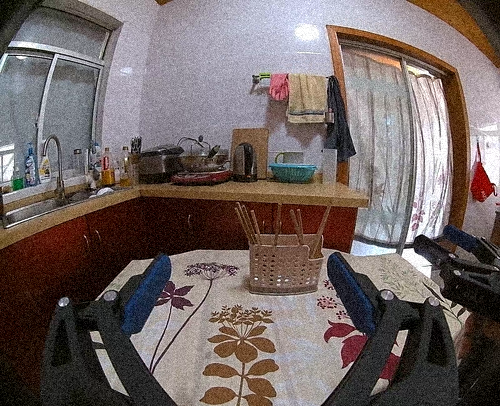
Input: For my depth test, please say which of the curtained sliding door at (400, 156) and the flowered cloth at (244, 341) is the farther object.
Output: the curtained sliding door
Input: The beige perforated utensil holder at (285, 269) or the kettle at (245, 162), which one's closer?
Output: the beige perforated utensil holder
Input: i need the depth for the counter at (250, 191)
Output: 84.8 centimetres
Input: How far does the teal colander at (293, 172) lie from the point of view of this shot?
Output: 103.4 centimetres
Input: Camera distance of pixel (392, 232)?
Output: 134.7 centimetres
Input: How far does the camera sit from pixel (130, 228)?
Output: 86.3 centimetres
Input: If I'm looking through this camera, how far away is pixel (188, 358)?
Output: 24.7 centimetres
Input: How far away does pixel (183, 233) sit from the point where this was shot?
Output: 93.0 centimetres
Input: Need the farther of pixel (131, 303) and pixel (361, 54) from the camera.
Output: pixel (361, 54)
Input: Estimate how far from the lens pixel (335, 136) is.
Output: 107.3 centimetres
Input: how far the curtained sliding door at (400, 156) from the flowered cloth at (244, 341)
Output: 169.3 centimetres
